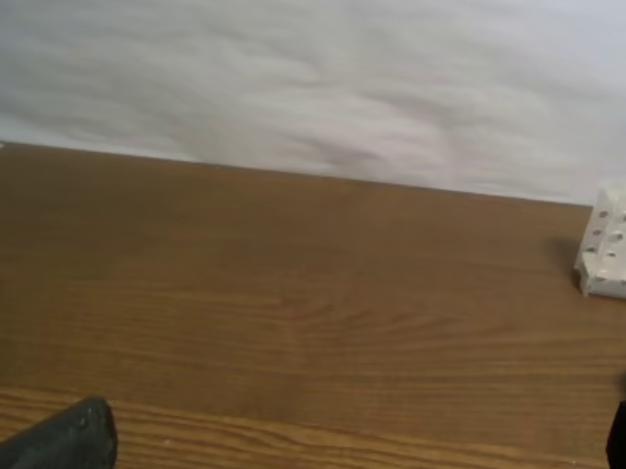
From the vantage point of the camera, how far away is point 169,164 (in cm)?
66.6

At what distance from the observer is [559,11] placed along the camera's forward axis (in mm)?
510

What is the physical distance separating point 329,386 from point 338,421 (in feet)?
0.097

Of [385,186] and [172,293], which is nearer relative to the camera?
[172,293]

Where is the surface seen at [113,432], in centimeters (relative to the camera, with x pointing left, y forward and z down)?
(3.9, 10.3, 3.9)

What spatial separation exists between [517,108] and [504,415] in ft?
1.234

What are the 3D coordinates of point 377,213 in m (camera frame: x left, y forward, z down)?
(-0.074, 0.565, -0.024)

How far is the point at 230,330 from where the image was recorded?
0.386 m

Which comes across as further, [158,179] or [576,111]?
[158,179]

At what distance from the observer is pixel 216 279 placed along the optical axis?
1.460 ft

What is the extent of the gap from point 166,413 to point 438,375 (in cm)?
18.1

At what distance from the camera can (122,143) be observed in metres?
0.683

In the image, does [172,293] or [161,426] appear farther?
[172,293]

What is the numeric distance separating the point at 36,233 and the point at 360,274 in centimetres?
31.0

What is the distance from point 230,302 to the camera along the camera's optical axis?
418 mm

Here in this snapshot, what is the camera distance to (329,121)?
0.615 meters

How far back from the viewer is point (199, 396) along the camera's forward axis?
0.330m
